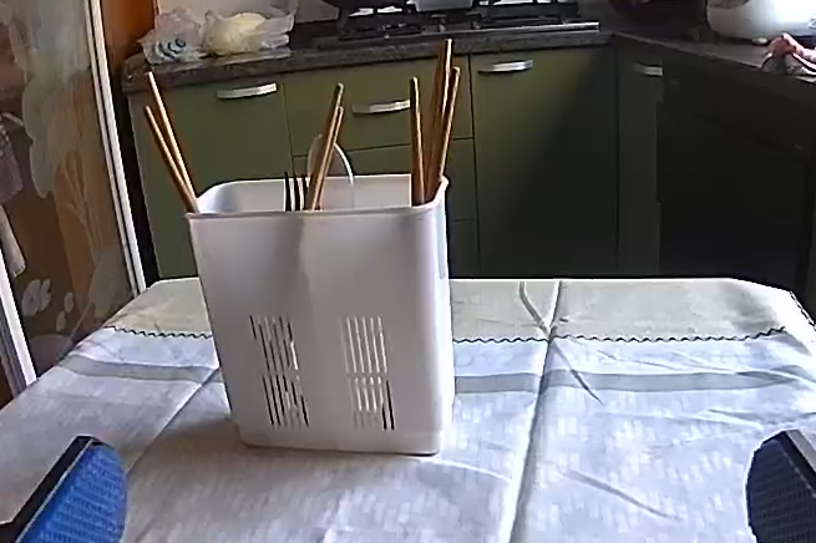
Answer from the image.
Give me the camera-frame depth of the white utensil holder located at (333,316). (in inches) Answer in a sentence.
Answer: The white utensil holder located at (333,316) lies at roughly 16.5 inches from the camera.
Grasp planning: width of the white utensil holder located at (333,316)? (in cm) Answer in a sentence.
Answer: From the image, the width of the white utensil holder located at (333,316) is estimated at 14.0 centimeters.
